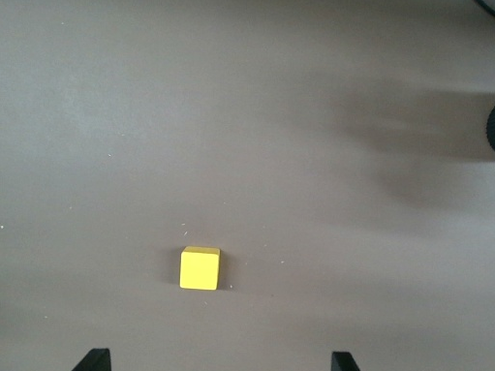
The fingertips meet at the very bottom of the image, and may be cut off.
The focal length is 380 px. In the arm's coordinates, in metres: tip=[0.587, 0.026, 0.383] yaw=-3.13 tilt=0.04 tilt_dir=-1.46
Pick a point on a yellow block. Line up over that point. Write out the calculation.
Yellow block: pixel (199, 261)
Where the gripper would land: (240, 245)
Gap right in the image: about -0.054 m
Gap up in the image: about -0.013 m
Image right, in the arm's axes = (cos(yaw), sin(yaw)) = (cos(-3.13), sin(-3.13)) = (-1.000, -0.012)
Image up, in the arm's axes = (-sin(yaw), cos(yaw)) = (0.012, -1.000)
Move = gap right * image right + gap up * image up = -0.054 * (-1.000, -0.012) + (-0.013) * (0.012, -1.000) = (0.054, 0.014) m
Target = tip + move = (0.587, 0.026) + (0.054, 0.014) = (0.641, 0.040) m
Length of the move = sqrt(0.054^2 + 0.014^2) = 0.056 m
Lined up already (within 0.02 m)? 0.056 >= 0.02, so no
